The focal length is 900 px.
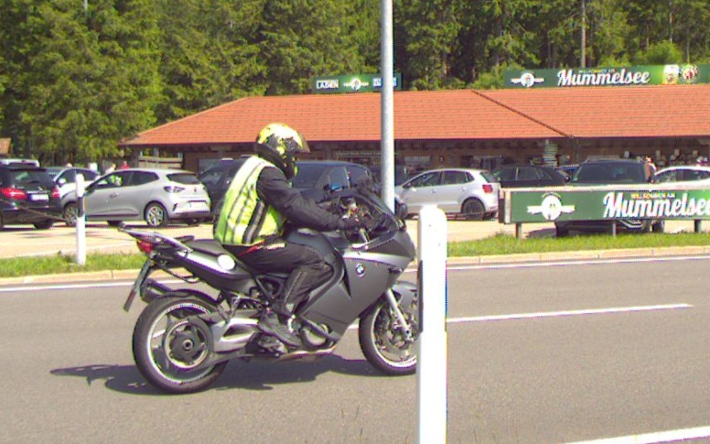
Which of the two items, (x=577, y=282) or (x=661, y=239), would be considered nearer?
(x=577, y=282)

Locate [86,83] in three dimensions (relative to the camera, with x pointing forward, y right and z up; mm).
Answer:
(52487, -15845, 7836)

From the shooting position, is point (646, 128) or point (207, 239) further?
point (646, 128)

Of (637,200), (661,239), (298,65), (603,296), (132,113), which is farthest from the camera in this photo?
(298,65)

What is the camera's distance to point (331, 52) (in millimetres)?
73033

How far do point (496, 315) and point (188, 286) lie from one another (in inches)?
139

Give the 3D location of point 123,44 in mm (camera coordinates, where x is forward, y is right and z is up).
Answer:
(55928, -14640, 10751)

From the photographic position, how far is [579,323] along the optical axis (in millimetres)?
7781

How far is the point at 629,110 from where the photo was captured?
4620 centimetres

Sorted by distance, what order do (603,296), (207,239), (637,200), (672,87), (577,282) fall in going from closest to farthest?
(207,239) < (603,296) < (577,282) < (637,200) < (672,87)

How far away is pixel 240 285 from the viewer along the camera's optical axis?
5496 millimetres

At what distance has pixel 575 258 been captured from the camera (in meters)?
12.3

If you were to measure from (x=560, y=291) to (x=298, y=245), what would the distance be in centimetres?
465

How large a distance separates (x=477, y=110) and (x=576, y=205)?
3389 centimetres

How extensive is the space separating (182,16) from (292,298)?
233 ft

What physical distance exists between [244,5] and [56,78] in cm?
2667

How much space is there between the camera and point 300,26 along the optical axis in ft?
241

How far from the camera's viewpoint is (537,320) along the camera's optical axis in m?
7.91

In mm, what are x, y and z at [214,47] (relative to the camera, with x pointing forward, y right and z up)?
(70232, -11105, 13242)

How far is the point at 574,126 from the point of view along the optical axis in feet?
148

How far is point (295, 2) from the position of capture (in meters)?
71.1

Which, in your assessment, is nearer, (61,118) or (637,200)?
(637,200)

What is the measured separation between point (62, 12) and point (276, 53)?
79.3ft
